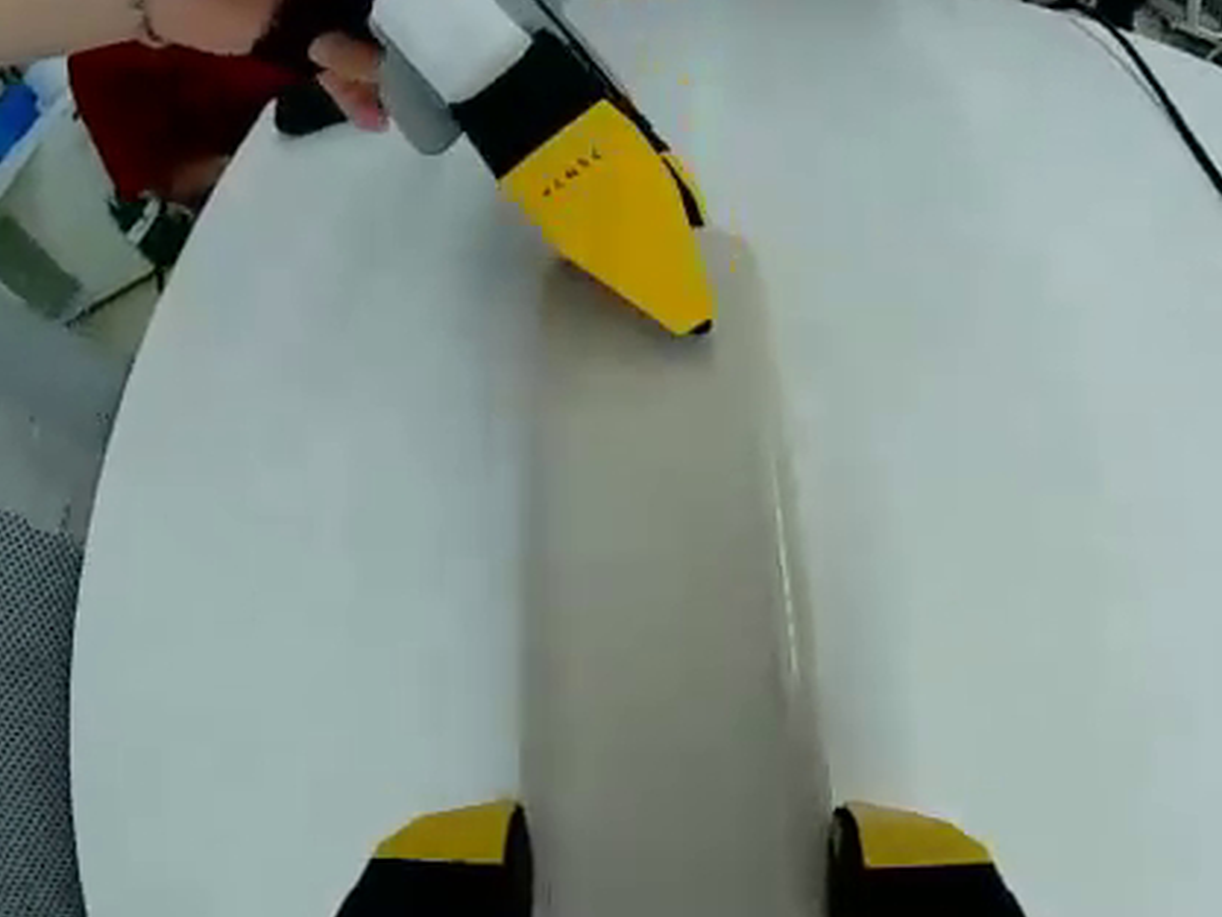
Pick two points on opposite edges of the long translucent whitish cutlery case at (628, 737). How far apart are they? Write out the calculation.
Real span ≈ 5.7 cm
Edges: (522, 747), (817, 720)
Apparent span = √((817 − 522)² + (747 − 720)²) = 296 px
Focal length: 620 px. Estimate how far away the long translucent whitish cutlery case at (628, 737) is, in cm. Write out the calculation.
Distance from the camera = focal length × real span / apparent span = 620 × 5.7 / 296 = 11.9 cm
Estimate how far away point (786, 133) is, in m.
0.20
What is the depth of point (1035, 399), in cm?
15.5
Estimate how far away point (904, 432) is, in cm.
15.6
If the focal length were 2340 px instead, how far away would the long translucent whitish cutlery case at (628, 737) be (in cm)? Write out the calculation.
Distance from the camera = focal length × real span / apparent span = 2340 × 5.7 / 296 = 45.1 cm
